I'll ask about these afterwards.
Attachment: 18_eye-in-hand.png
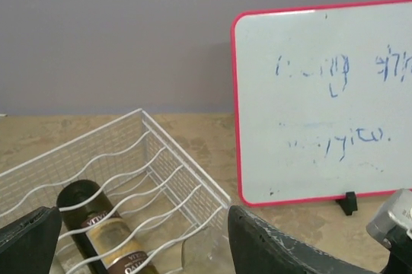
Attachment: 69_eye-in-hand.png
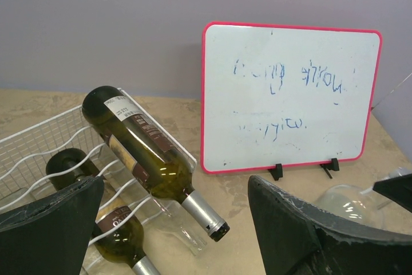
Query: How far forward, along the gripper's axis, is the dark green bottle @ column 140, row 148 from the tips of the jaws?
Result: about 140 millimetres
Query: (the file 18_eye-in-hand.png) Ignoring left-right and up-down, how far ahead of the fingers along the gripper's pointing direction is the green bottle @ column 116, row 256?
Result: about 104 millimetres
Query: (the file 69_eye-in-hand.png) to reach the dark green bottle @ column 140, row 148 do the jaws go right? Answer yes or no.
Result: no
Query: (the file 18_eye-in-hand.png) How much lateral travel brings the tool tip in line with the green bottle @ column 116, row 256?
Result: 47 millimetres to the left
